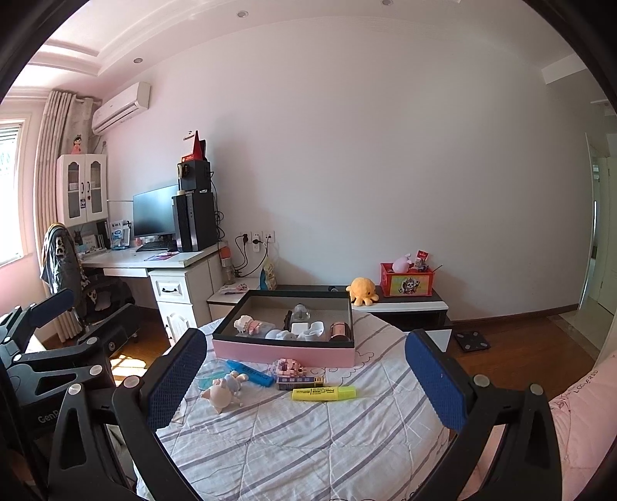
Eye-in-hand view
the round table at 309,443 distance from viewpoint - 10.0 in
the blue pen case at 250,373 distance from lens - 15.4 in
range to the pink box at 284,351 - 16.7 in
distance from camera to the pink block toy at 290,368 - 15.5 in
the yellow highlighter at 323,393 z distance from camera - 13.3 in
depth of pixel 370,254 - 62.4 in
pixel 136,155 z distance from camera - 64.2 in
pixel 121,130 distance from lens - 62.4 in
